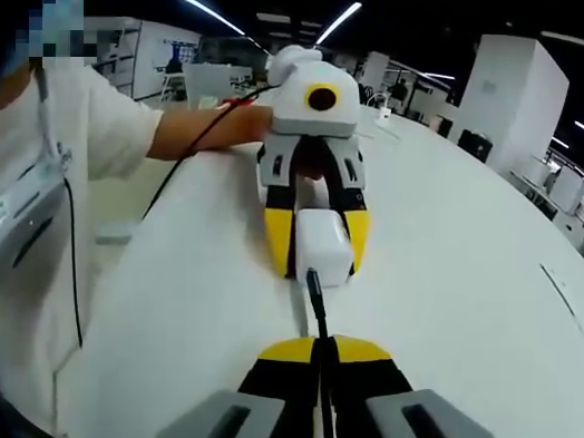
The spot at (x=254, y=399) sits 5.5 cm from the camera.
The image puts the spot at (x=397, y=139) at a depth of 69.4 cm.
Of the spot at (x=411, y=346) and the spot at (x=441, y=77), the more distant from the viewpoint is the spot at (x=441, y=77).
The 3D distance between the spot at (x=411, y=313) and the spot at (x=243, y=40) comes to 679.2 cm.
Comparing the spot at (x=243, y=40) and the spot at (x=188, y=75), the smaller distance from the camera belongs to the spot at (x=188, y=75).
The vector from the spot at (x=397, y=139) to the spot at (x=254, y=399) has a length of 79.7 cm.
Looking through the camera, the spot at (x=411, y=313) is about 15.0 cm away.
